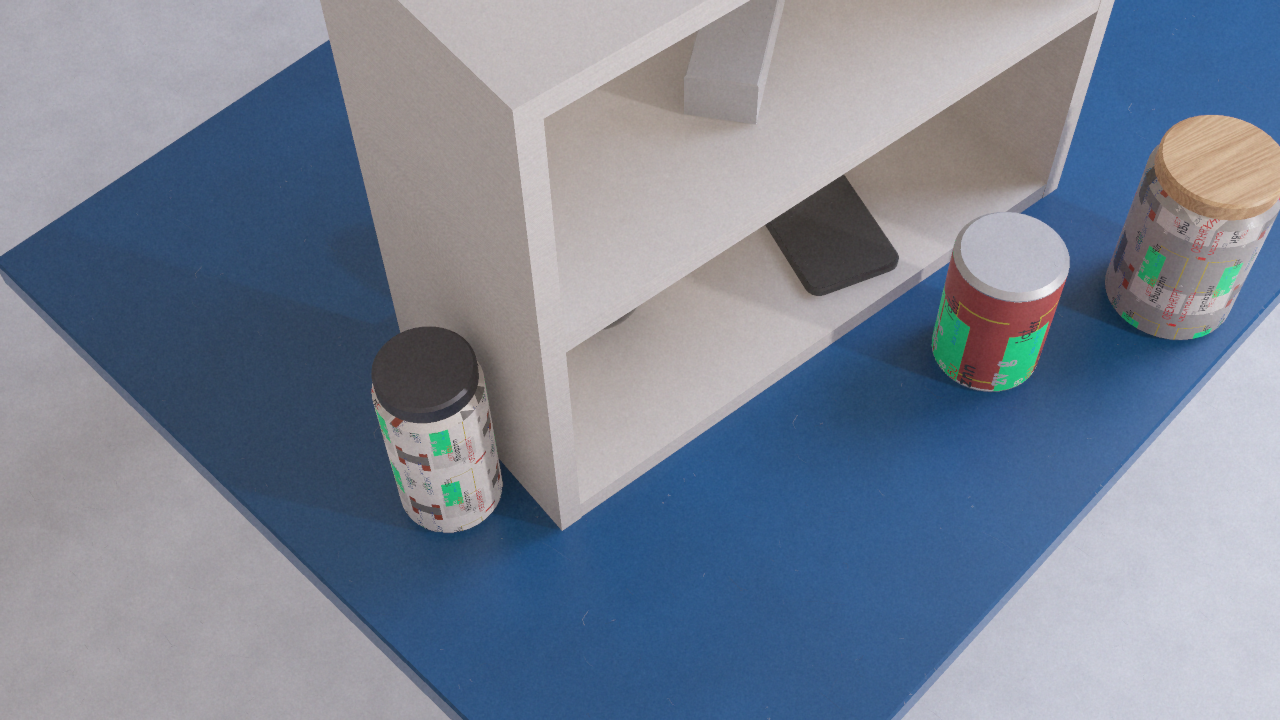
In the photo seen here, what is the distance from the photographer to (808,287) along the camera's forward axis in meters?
1.089

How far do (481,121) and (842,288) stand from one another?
1.411 feet

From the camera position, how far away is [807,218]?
112.3 centimetres

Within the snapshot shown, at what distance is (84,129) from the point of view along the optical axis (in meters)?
2.089

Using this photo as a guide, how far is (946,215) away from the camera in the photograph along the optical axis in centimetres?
113.4

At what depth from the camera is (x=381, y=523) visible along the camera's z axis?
3.318ft

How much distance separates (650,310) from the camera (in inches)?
42.83

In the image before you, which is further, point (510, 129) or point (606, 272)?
point (606, 272)

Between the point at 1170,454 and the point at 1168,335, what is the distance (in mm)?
743

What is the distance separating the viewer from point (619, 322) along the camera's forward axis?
1.054 meters

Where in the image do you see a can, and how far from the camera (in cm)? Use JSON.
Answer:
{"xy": [999, 300], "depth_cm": 97.7}

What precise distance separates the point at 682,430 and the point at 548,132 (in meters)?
0.224

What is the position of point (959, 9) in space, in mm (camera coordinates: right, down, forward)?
(205, -224, 991)

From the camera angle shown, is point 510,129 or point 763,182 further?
point 763,182

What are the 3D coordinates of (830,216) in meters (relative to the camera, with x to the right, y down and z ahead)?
(0.138, -0.104, 1.124)

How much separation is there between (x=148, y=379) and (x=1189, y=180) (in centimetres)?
71.0

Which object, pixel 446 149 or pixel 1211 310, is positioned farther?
pixel 1211 310

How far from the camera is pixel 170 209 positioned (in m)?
1.170
